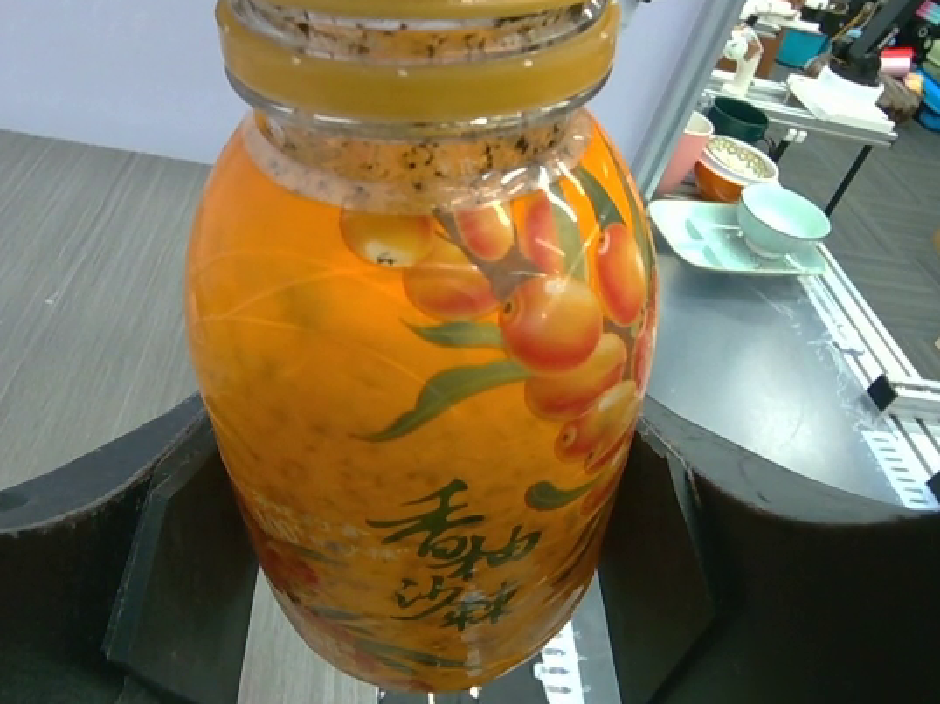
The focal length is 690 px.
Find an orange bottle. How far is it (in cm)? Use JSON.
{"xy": [423, 285], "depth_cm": 6.9}
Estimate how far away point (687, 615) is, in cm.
7.9
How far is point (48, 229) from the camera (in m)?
0.64
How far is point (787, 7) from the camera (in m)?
1.26
